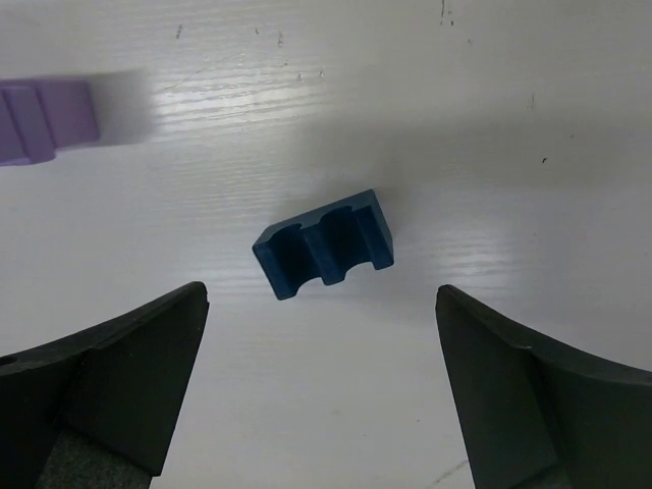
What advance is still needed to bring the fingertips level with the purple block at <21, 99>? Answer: 6.2 centimeters
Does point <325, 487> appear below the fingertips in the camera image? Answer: Yes
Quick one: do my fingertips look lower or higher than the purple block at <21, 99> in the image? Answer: Lower
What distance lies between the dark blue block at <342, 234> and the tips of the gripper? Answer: 4.7 centimeters
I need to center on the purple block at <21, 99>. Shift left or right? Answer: Left
